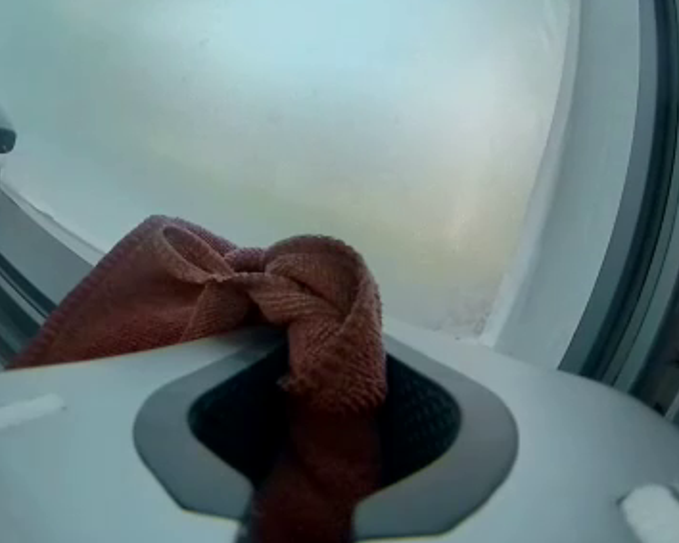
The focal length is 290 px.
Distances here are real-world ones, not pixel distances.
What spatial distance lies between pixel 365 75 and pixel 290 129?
0.042m

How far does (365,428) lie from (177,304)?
0.076 metres

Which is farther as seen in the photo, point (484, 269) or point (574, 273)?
point (484, 269)

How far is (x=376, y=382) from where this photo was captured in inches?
3.12

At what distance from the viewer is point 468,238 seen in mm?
126

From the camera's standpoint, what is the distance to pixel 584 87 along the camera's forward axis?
8.9 cm

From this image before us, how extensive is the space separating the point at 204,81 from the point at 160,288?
0.099m

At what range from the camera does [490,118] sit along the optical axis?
0.358 ft

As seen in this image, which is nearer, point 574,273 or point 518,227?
point 574,273

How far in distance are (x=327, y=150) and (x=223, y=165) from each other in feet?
0.165

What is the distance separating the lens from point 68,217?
139 millimetres

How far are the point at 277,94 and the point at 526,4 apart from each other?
5.36 inches

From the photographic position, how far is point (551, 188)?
0.110m

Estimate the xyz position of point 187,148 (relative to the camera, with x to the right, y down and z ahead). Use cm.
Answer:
(-7.6, -5.6, 12.3)

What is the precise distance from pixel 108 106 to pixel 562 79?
0.242 m

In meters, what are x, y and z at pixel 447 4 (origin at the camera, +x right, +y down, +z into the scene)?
(0.054, -0.121, 0.093)

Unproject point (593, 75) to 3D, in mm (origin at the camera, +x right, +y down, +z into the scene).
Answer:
(114, -75, 82)

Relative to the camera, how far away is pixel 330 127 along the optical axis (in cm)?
11.6

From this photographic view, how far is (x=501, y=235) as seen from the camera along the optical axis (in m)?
0.124

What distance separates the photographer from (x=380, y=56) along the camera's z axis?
0.342ft

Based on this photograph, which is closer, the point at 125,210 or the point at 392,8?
the point at 392,8
